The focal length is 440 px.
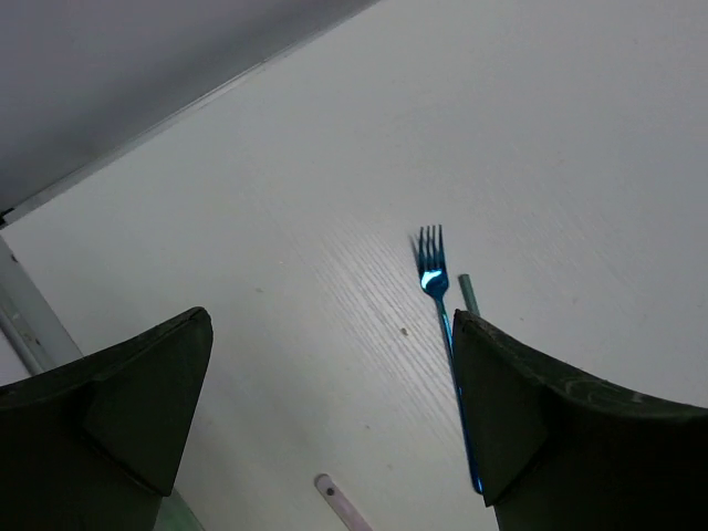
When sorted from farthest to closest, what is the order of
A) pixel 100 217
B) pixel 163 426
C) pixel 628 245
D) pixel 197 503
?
pixel 628 245 → pixel 100 217 → pixel 197 503 → pixel 163 426

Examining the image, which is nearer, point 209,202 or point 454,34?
point 209,202

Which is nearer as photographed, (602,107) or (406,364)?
(406,364)

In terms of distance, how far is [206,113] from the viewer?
1.197 ft

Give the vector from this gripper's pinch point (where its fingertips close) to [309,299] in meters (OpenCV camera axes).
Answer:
(-0.024, 0.007, 0.199)

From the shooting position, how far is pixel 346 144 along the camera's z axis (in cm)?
37.3

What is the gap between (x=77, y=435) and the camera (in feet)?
0.252

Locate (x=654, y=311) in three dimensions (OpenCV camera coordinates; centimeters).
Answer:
(27.2, 3.6, 37.8)

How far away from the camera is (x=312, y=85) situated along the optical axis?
379 millimetres

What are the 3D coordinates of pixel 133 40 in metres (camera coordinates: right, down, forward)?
(-0.152, -0.164, 0.307)

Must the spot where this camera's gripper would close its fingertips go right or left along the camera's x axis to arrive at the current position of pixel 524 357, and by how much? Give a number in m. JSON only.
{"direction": "right", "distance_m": 0.046}

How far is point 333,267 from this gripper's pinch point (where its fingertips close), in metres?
0.206

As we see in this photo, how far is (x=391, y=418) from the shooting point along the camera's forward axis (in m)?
0.340

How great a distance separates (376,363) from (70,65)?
1.000ft

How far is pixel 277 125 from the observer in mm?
369

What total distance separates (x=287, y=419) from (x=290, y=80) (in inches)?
11.18

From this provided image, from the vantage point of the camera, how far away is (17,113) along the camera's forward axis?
295 mm

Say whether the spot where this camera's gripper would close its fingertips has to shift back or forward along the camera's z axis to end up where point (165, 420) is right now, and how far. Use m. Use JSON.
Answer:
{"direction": "back", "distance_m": 0.037}

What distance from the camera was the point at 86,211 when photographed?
0.342m

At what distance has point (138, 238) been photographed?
0.343 meters

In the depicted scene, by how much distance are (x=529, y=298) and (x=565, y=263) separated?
0.047m

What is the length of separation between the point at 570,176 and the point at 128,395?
40.4cm

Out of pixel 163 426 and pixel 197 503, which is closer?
pixel 163 426

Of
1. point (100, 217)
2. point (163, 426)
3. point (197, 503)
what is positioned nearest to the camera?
point (163, 426)

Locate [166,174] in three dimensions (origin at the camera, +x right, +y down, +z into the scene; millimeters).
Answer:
(-146, -78, 353)

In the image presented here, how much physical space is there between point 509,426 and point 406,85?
1.163 feet

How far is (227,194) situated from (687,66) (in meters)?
0.460
